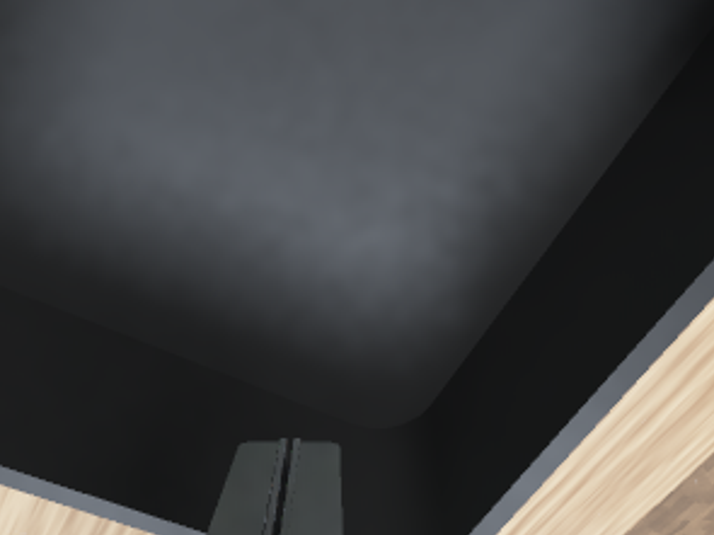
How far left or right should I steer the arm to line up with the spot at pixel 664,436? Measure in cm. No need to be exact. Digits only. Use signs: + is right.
+13

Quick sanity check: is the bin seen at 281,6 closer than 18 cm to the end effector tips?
Yes.

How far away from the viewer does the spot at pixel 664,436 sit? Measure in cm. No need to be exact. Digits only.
27

